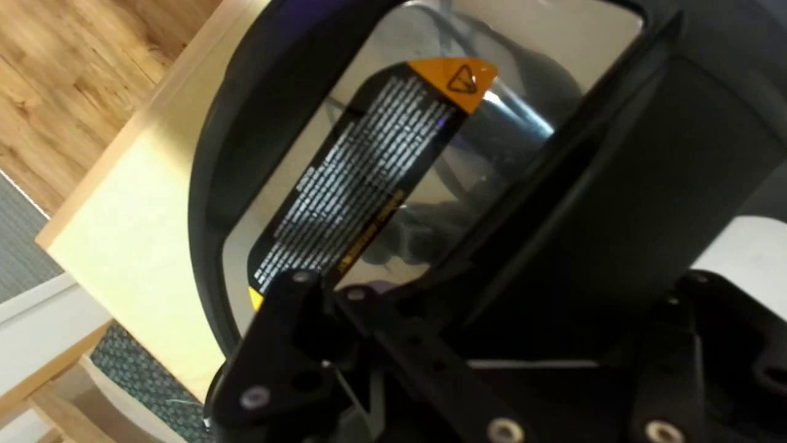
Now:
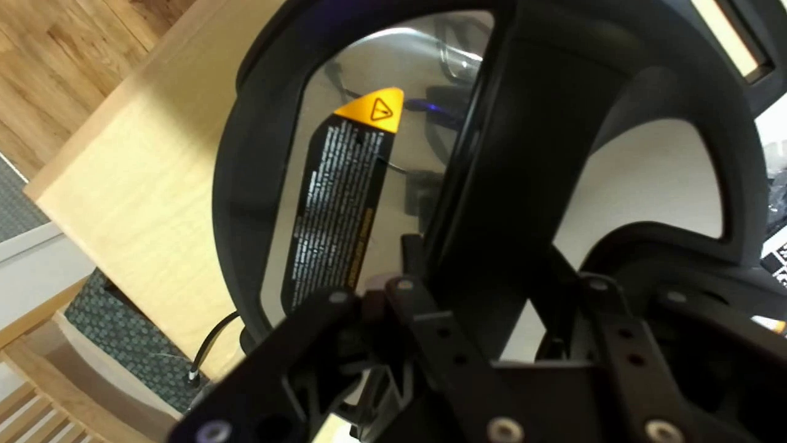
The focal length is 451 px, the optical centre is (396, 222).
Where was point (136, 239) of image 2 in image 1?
[146, 282]
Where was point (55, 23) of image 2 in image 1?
[80, 76]
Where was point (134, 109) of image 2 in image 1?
[139, 152]
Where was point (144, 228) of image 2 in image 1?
[153, 271]
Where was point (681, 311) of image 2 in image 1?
on the gripper
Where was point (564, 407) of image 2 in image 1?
on the gripper
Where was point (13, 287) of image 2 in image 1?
[42, 333]
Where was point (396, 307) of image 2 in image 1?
on the gripper
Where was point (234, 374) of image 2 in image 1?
on the gripper
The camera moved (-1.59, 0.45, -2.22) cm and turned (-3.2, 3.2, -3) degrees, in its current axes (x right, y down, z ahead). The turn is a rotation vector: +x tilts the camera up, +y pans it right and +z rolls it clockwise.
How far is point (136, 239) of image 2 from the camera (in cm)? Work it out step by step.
Match in image 1: (146, 282)
Lens distortion: small
Without the rotation = (146, 282) rotated by (3.2, -3.2, 3) degrees = (111, 244)
Disparity in x = 111 − 136 = -25 px
Pixels from centre = 111 − 396 = -285 px
Depth = (focal length × move right − pixels from centre × move ahead) ÷ disparity = (451 × (-1.59) − (-285) × (-2.22)) ÷ (-25) = (-717.09 − 632.7) ÷ (-25) = -1349.79 ÷ (-25) = 54.0 cm
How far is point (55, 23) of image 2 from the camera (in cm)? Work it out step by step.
Match in image 1: (80, 76)
Lens distortion: small
Without the rotation = (80, 76) rotated by (3.2, -3.2, 3) degrees = (43, 22)
Disparity in x = 43 − 55 = -12 px
Pixels from centre = 43 − 396 = -353 px
Depth = (focal length × move right − pixels from centre × move ahead) ÷ disparity = (451 × (-1.59) − (-353) × (-2.22)) ÷ (-12) = (-717.09 − 783.66) ÷ (-12) = -1500.75 ÷ (-12) = 125.1 cm
